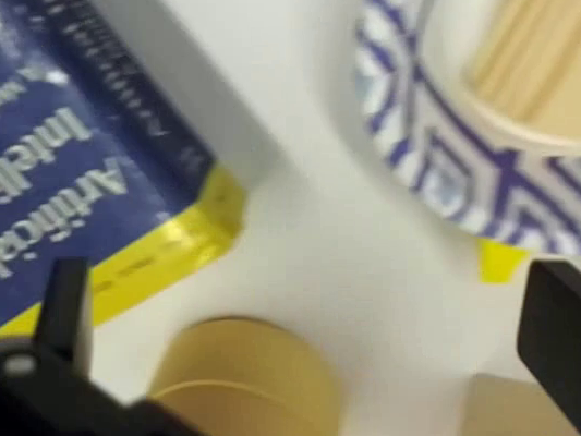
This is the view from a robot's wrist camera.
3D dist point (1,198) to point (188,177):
7.7 cm.
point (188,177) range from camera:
31.0 cm.
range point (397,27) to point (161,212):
10.8 cm.
